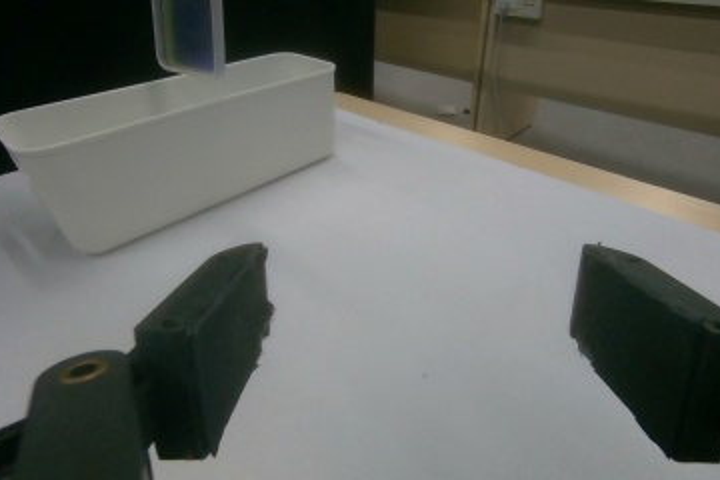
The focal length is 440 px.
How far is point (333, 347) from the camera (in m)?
0.268
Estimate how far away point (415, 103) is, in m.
2.409
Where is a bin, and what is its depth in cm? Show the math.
Position in the image: (173, 141)
Edge pixels: (33, 187), (333, 120)
Size in pixels = √((333 − 33)² + (187 − 120)²) = 307 px
Actual size ≈ 25.9 cm
Depth = focal length × actual size ÷ size in pixels = 440 × 25.9 ÷ 307 = 37.1 cm
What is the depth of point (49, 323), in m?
0.282
